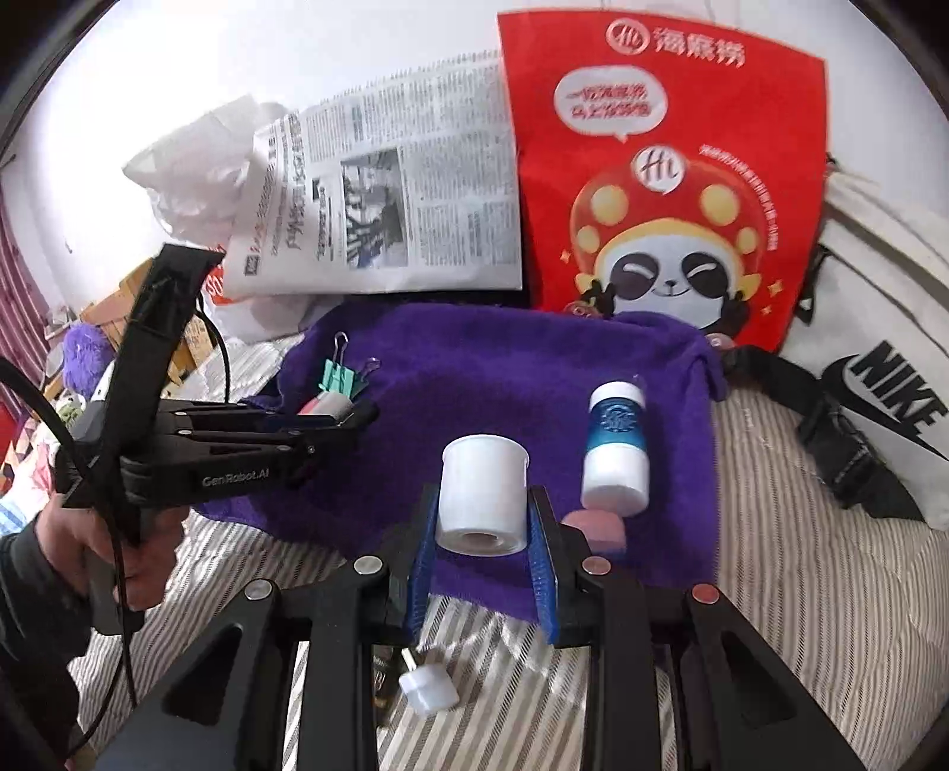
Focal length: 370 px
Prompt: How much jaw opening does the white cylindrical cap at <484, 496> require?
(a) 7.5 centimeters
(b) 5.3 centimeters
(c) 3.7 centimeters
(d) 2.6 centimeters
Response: (d) 2.6 centimeters

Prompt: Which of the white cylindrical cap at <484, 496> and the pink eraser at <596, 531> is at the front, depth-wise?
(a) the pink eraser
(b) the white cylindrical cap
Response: (b) the white cylindrical cap

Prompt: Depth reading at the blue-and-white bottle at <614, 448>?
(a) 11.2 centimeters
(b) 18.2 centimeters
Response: (b) 18.2 centimeters

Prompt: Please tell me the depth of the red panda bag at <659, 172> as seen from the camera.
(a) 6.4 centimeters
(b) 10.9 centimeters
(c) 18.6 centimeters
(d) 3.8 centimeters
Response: (c) 18.6 centimeters

